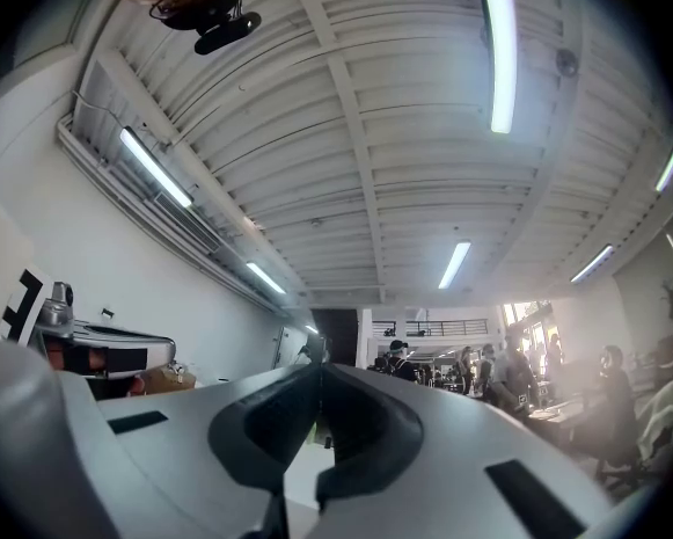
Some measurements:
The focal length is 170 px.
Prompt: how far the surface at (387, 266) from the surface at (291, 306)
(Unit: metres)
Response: About 2.77 meters.

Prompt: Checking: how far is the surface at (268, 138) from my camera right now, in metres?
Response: Depth: 1.31 meters.

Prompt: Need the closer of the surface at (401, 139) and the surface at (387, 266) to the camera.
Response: The surface at (401, 139) is nearer the lens.

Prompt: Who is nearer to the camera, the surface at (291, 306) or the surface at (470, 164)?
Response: Going with the surface at (470, 164).

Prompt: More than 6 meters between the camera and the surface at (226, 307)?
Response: no

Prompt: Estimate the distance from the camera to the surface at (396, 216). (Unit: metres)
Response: Roughly 1.97 meters from the viewpoint.

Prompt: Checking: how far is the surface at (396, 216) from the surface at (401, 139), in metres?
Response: Roughly 0.86 meters.

